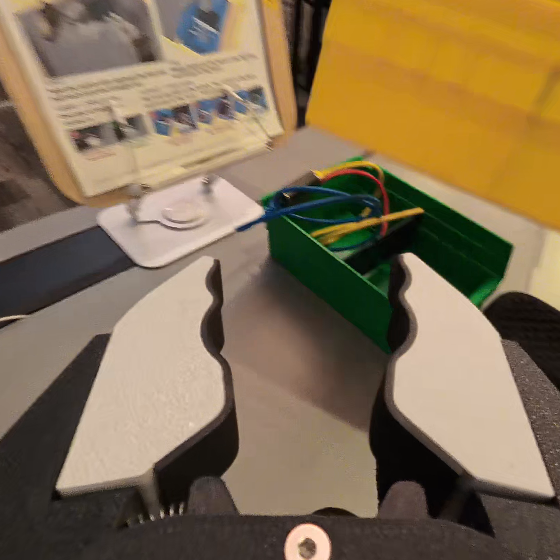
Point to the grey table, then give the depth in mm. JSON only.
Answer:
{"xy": [290, 369], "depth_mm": 458}

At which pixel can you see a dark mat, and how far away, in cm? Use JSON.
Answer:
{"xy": [40, 276], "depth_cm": 54.2}

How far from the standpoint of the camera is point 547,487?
5.7 cm

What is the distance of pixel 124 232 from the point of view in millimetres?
605

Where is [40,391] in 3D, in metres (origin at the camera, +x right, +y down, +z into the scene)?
(-0.254, 0.119, 0.431)

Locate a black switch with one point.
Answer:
(388,247)

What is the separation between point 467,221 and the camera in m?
0.515

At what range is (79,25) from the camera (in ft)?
1.273

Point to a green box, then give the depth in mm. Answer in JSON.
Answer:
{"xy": [329, 276], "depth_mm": 484}

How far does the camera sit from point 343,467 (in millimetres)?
383

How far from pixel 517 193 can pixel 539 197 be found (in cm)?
1.3

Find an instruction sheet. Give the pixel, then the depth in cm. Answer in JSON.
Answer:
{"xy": [114, 27], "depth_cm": 40.5}

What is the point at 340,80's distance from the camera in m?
0.250

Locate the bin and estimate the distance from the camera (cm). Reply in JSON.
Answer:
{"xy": [545, 76], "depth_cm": 19.2}

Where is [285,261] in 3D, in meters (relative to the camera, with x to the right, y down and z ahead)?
(0.011, -0.028, 0.560)

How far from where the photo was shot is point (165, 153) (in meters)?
0.469

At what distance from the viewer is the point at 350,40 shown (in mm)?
236

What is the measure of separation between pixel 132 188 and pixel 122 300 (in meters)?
0.153
